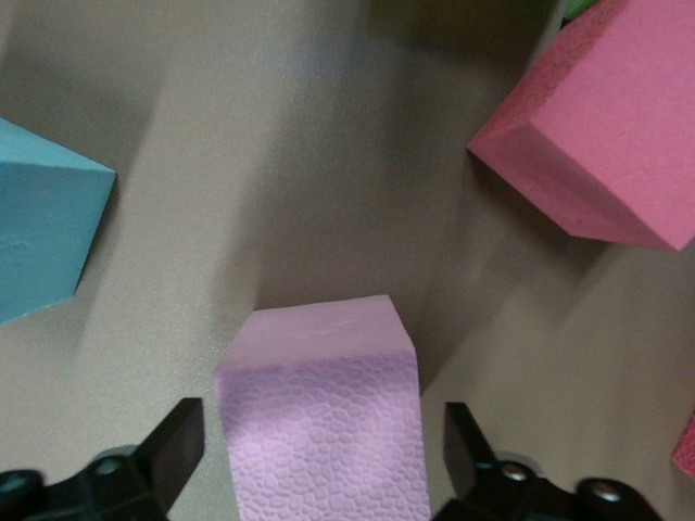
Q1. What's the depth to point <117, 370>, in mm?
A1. 186 millimeters.

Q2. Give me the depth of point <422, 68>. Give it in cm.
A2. 16.7 centimeters.

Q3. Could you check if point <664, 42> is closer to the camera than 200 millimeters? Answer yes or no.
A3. Yes.

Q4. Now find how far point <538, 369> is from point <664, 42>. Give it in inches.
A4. 5.2 inches.

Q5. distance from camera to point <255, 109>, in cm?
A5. 16.9 centimeters.

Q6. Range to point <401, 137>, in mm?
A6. 171 millimeters.

